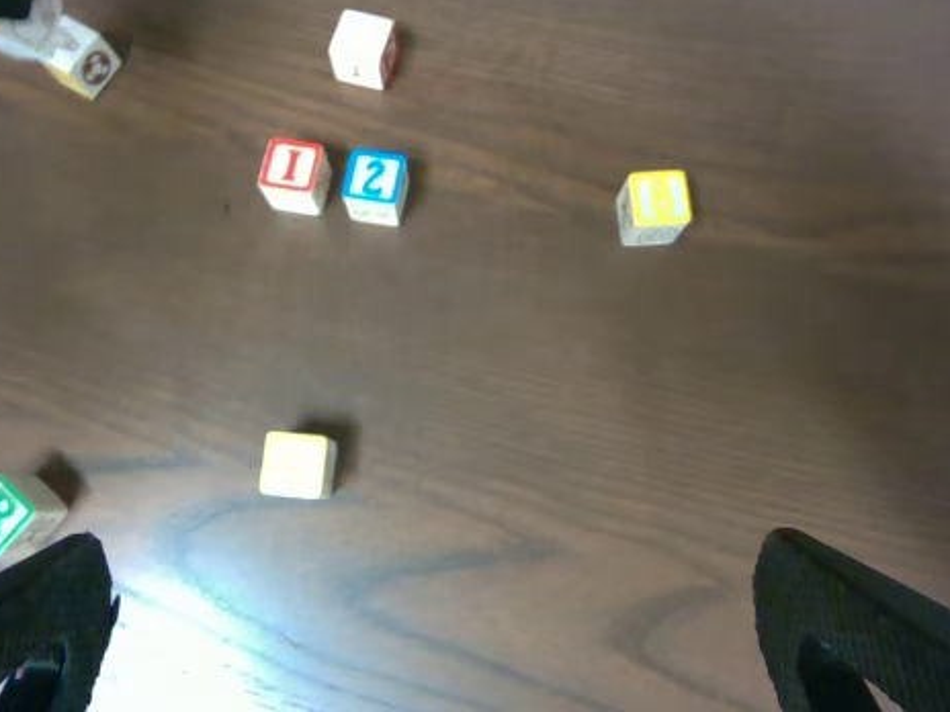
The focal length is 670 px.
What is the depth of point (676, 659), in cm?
32.1
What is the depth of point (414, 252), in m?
0.38
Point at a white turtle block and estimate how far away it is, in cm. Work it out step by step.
Pixel: (293, 170)
Edge pixels: (287, 212), (302, 142)
Apparent span = sqrt((302 - 287)^2 + (212 - 142)^2) = 72 px
Physical span ≈ 4.0 cm
Depth = focal length * physical span / apparent span = 670 * 4.0 / 72 = 37.2 cm
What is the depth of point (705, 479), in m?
0.34
